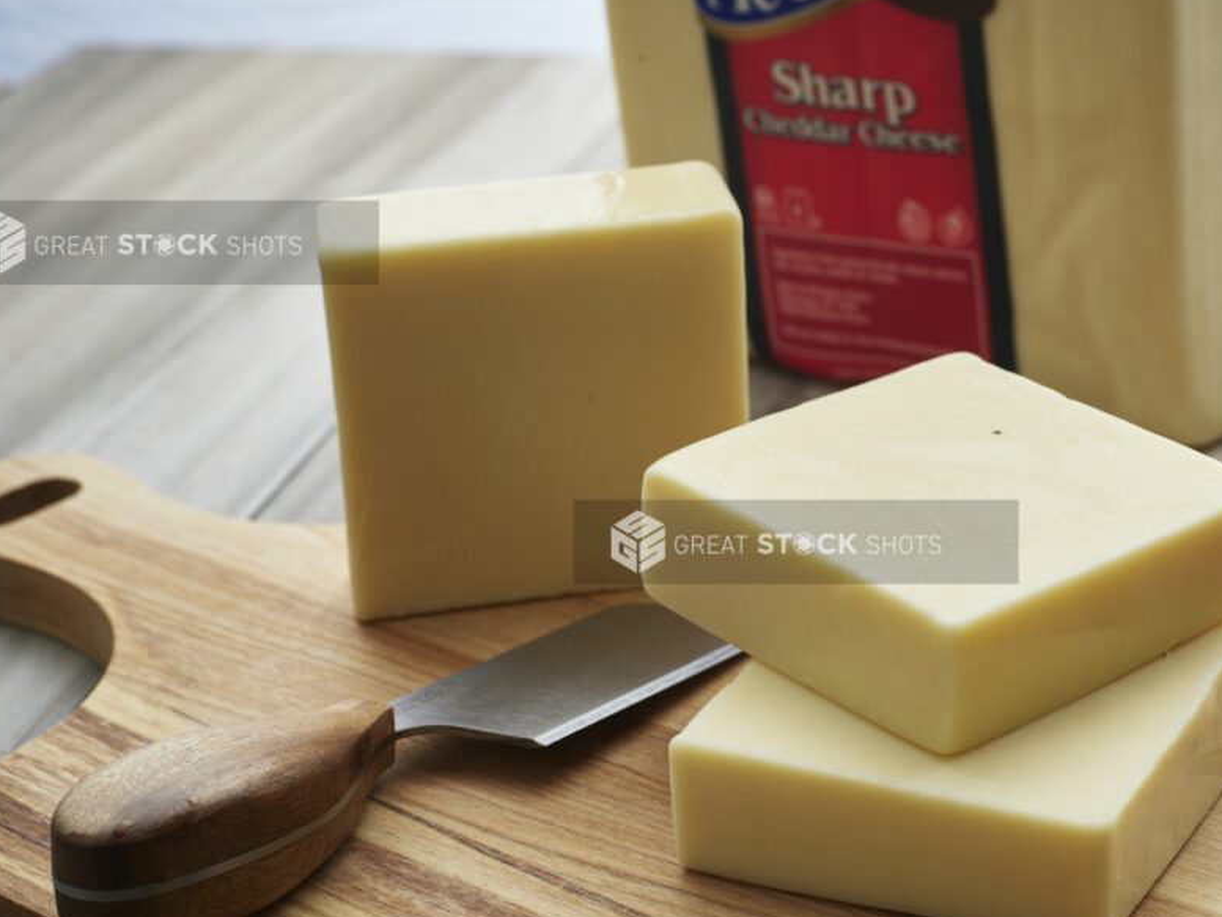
What's the distance to the large block of cheese at pixel (971, 639) from the camera position?
Answer: From where the picture was taken, the large block of cheese at pixel (971, 639) is about 44.9 centimeters away.
